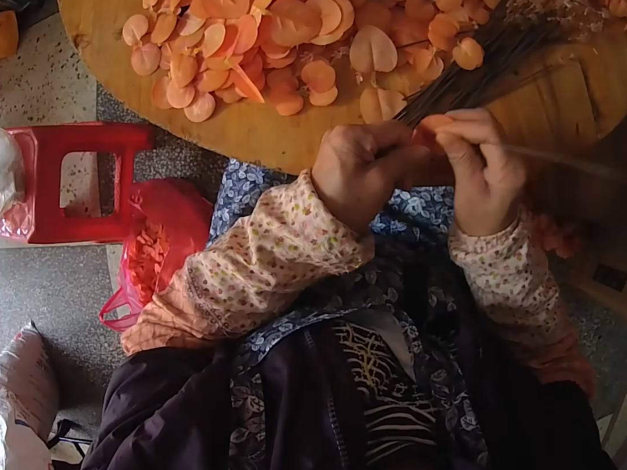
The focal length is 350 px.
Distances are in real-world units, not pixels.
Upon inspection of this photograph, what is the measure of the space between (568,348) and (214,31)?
18.09 inches

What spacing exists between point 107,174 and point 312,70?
108.6 centimetres

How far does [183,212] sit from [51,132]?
17.96 inches

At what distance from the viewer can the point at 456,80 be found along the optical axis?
0.938 ft

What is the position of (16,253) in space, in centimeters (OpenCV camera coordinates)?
(-129.3, 9.4, 113.4)

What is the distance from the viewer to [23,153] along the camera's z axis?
0.593m

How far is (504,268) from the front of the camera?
25.5 centimetres

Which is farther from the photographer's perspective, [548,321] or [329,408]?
[548,321]

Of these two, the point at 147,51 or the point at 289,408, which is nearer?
the point at 289,408

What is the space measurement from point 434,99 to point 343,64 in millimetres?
89

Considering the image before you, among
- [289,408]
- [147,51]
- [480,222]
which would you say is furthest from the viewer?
[147,51]

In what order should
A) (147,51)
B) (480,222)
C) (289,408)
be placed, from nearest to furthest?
(289,408), (480,222), (147,51)

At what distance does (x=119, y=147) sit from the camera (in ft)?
2.848

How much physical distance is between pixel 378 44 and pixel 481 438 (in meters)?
0.316

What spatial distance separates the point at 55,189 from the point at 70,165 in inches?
21.72

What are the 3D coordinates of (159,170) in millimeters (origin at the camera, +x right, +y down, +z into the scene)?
(-505, -209, 1069)

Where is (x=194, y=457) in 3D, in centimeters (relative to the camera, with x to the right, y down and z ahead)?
(-6.0, 11.8, 15.1)

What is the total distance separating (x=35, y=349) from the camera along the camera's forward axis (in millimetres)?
1148

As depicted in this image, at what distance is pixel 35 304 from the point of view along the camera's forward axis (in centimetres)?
118.8

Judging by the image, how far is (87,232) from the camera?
763mm

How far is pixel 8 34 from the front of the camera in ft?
3.098

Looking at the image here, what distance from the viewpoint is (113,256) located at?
1.123 m
